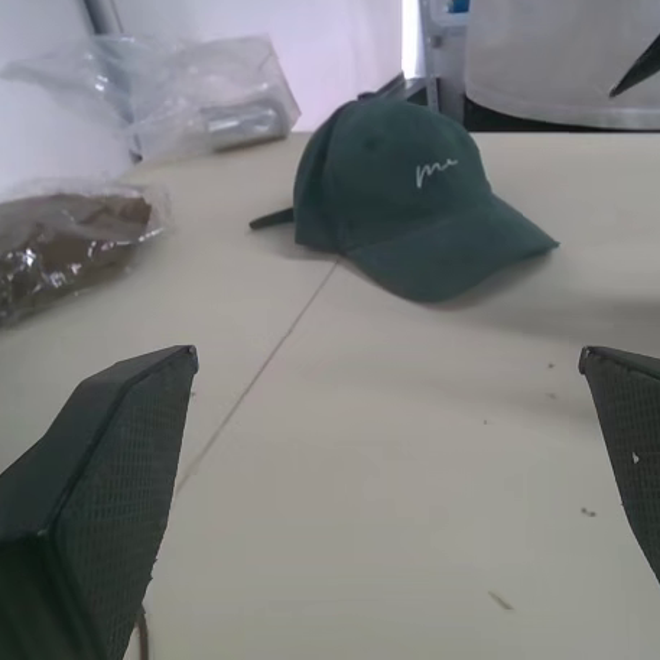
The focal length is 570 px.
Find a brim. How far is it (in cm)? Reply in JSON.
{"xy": [432, 263], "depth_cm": 45.1}
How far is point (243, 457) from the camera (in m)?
0.34
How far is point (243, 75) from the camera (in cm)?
75.5
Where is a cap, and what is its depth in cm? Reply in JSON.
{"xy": [393, 194], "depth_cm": 47.7}
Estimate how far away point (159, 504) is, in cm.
8.3
